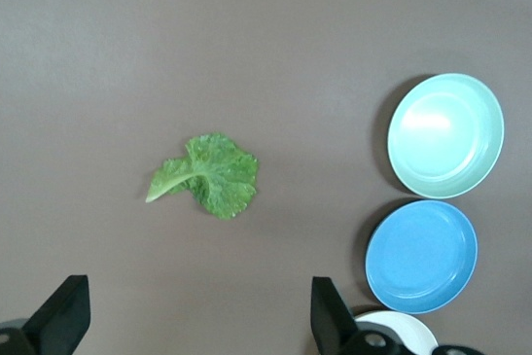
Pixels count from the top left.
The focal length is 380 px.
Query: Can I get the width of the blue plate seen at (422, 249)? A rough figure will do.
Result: Probably around 20cm.
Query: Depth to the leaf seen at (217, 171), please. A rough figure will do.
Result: Close to 57cm.
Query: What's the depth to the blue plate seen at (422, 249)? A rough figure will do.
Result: Estimated at 64cm.
